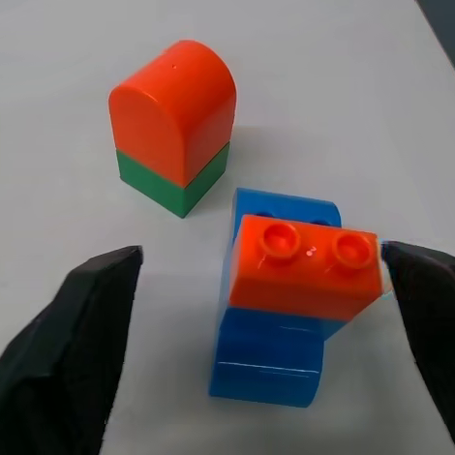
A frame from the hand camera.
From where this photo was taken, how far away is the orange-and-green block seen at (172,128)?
around 11.8 centimetres
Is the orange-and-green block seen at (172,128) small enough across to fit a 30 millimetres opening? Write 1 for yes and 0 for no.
0
